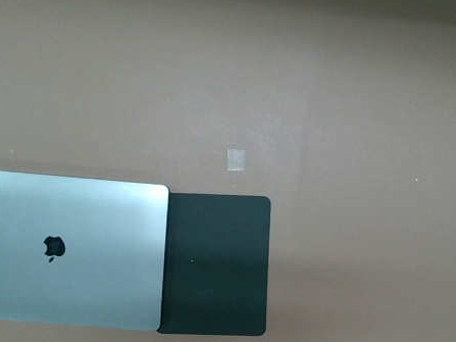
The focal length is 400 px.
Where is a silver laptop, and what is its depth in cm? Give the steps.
Position in the image: (44, 248)
Edge pixels: (48, 321), (59, 177)
Span in pixels = √((59 - 48)² + (321 - 177)²) = 144 px
Actual span ≈ 20.6 cm
Depth = focal length × actual span / span in pixels = 400 × 20.6 / 144 = 57.2 cm
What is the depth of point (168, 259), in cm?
57.2
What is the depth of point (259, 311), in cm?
58.4
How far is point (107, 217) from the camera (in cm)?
55.3
